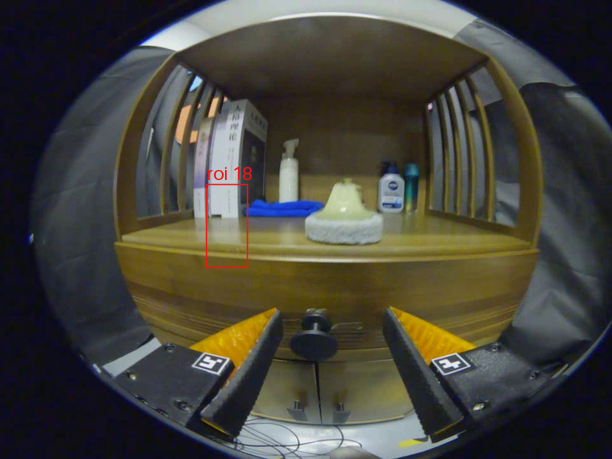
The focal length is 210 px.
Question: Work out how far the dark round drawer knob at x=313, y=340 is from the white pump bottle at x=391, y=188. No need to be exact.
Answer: Roughly 0.42 meters in a straight line.

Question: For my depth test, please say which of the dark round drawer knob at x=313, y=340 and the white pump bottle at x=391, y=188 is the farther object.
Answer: I'd go with the white pump bottle.

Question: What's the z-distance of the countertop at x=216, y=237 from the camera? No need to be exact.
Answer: Estimated at 0.21 meters.

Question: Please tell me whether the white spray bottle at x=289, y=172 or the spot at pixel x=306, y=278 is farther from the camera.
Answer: The white spray bottle at x=289, y=172, I'd say.

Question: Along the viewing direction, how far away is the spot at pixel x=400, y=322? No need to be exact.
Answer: 0.11 meters or so.

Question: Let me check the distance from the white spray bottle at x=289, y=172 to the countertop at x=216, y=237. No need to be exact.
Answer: I'd say 0.30 meters.

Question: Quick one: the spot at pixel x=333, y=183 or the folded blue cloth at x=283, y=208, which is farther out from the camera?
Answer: It would be the spot at pixel x=333, y=183.

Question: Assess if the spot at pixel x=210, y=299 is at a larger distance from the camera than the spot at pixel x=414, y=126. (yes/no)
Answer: no

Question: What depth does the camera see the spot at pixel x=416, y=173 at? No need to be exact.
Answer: Approximately 0.43 meters.

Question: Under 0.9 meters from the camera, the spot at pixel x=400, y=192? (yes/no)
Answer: yes

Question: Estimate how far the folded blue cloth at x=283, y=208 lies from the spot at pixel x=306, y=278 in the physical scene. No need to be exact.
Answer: Roughly 0.23 meters.

